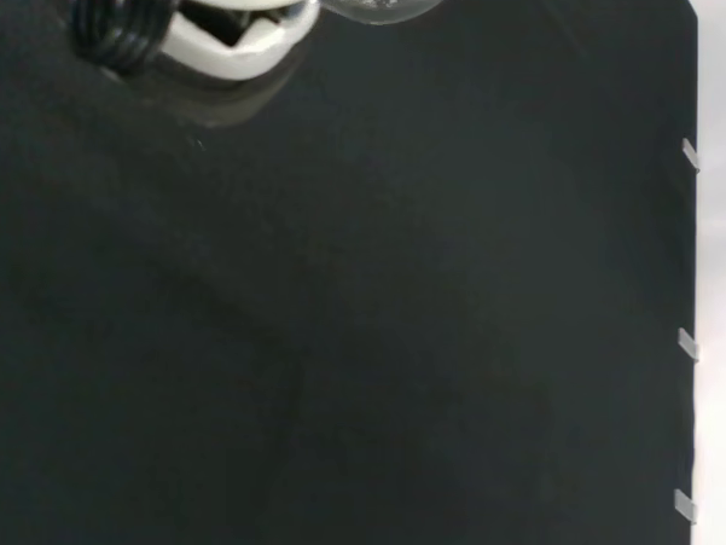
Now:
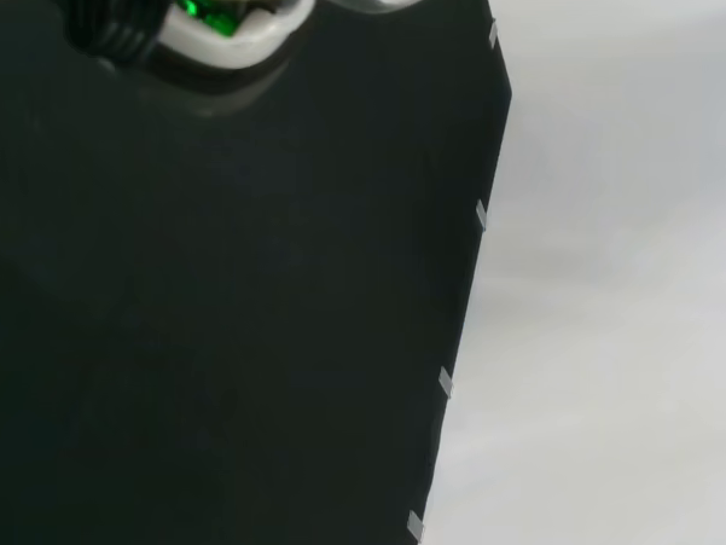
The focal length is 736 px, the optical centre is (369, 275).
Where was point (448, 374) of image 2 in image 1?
[689, 335]
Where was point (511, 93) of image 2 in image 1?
[696, 16]
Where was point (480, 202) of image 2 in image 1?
[686, 141]
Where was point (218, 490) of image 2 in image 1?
[449, 480]
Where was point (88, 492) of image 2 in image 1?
[317, 491]
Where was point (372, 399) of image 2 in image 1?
[602, 371]
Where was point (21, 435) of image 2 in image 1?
[241, 441]
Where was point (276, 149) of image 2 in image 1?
[438, 125]
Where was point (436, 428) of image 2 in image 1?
[687, 395]
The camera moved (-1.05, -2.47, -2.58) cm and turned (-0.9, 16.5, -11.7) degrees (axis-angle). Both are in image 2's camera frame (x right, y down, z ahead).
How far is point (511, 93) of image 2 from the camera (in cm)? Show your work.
In image 1: (696, 16)
Lens distortion: small
With the camera's turn undone = (696, 16) rotated by (0.9, -16.5, 11.7) degrees = (509, 72)
Shift in y = 72 - 93 = -21 px
Pixels from centre = 72 - 275 = -203 px
Depth = (focal length * move down - pixels from centre * move ahead) / shift = (736 * (-2.47) - (-203) * (-2.58)) / (-21) = (-1817.92 - 523.74) / (-21) = -2341.66 / (-21) = 111.5 cm
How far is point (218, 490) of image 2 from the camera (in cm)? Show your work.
In image 1: (449, 480)
Lens distortion: small
With the camera's turn undone = (449, 480) rotated by (0.9, -16.5, 11.7) degrees = (194, 461)
Shift in y = 461 - 490 = -29 px
Pixels from centre = 461 - 275 = 186 px
Depth = (focal length * move down - pixels from centre * move ahead) / shift = (736 * (-2.47) - 186 * (-2.58)) / (-29) = (-1817.92 - (-479.88)) / (-29) = -1338.04 / (-29) = 46.1 cm
